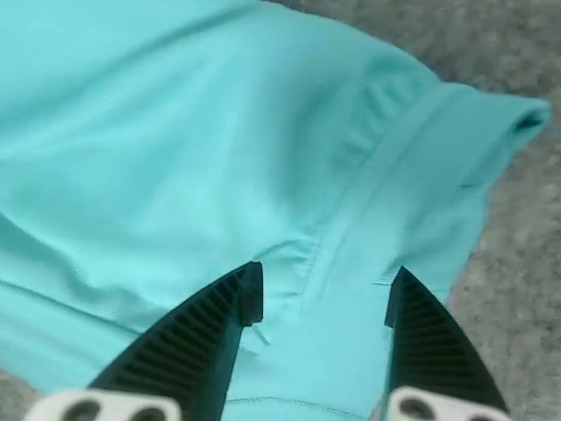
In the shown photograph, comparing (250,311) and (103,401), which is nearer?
(103,401)

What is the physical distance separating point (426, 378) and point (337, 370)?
10.7cm

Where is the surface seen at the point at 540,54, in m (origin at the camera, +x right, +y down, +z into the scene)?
(0.086, -0.053, 0.135)

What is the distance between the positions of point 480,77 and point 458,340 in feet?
0.31

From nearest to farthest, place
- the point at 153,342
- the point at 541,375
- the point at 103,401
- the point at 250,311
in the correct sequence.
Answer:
the point at 103,401, the point at 153,342, the point at 250,311, the point at 541,375

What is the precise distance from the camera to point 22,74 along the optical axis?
0.13 metres

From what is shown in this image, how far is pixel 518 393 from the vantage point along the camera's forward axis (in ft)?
0.64

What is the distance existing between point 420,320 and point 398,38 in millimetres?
93

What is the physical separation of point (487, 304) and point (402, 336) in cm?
10.3

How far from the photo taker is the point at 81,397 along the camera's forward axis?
0.236ft

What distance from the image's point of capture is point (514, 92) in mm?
140

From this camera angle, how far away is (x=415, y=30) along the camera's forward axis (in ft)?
0.44

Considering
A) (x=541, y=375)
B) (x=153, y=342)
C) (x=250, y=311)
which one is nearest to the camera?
(x=153, y=342)

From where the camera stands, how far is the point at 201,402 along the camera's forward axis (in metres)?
0.08

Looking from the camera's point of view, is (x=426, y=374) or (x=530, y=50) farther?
(x=530, y=50)

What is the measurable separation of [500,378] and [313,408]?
3.60 inches

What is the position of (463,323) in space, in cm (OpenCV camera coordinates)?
(7.9, 5.1, 18.0)

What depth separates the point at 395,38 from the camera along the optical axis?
0.441 ft

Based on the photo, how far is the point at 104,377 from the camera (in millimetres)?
82

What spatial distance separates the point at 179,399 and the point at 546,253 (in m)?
0.16

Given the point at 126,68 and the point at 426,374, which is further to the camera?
the point at 126,68

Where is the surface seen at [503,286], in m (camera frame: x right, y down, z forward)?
(0.093, 0.033, 0.172)

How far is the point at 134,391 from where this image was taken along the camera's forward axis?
0.08 metres
